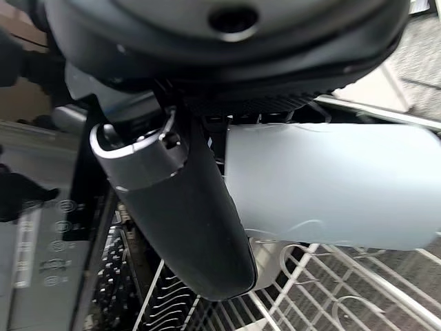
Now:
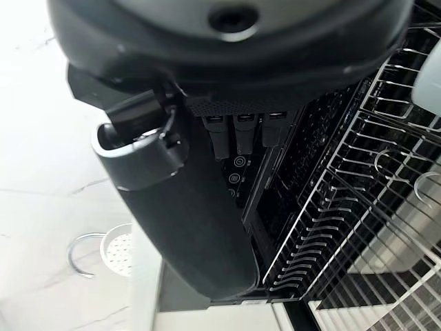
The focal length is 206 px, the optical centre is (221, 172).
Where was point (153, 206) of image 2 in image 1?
on the gripper
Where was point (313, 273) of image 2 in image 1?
[185, 310]
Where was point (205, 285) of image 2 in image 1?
on the gripper
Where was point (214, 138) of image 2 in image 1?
moved
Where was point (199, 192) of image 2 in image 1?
on the gripper
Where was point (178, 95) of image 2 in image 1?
on the gripper
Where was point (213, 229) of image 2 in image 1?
on the gripper
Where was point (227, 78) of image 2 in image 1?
on the gripper
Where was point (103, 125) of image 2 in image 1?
on the gripper
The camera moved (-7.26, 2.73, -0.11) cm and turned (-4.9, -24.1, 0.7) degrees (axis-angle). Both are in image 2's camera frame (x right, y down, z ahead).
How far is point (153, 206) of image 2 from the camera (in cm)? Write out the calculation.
Same point in image 1: it moves with the camera, so can't triangulate
Estimated depth ≈ 6.3 cm
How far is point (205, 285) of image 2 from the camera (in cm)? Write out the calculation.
Same point in image 1: it moves with the camera, so can't triangulate
Estimated depth ≈ 8.3 cm
